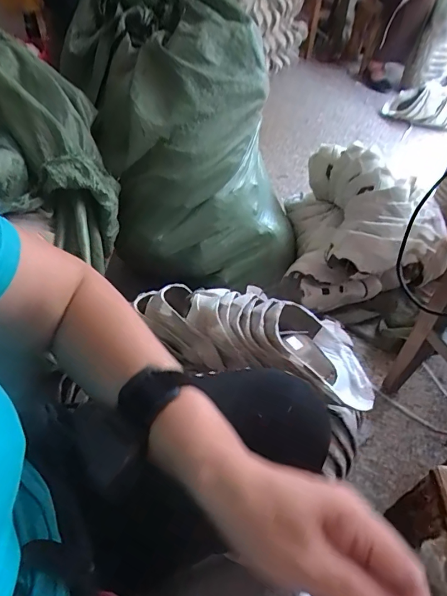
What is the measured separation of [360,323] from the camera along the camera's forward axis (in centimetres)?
106.5

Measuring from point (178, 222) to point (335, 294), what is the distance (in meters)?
0.422

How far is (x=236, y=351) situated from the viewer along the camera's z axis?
0.733 metres

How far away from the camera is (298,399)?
455 millimetres

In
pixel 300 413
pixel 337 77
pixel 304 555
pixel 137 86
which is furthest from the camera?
pixel 337 77

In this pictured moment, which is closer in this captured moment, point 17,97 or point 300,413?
point 300,413

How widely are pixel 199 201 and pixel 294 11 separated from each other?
6.157 feet

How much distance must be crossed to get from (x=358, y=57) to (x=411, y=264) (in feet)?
6.586

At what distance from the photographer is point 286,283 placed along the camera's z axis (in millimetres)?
1055

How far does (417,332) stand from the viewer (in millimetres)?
927

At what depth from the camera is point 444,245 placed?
1129 millimetres

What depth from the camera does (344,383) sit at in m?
0.749

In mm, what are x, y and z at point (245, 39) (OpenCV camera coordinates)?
(45, -526, 843)

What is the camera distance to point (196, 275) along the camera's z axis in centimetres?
98.1

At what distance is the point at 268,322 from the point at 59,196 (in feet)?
1.384

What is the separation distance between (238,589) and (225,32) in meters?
0.978

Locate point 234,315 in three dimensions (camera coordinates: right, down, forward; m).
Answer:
(0.019, 0.031, 0.744)

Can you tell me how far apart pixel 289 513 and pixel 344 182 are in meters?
0.954

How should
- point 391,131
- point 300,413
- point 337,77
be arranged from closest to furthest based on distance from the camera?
point 300,413
point 391,131
point 337,77

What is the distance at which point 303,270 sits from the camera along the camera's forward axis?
1.041 m

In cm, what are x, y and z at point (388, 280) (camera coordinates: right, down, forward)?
(40.7, -4.5, 104.8)

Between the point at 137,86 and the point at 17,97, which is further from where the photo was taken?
the point at 137,86

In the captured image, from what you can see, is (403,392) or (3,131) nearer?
(3,131)
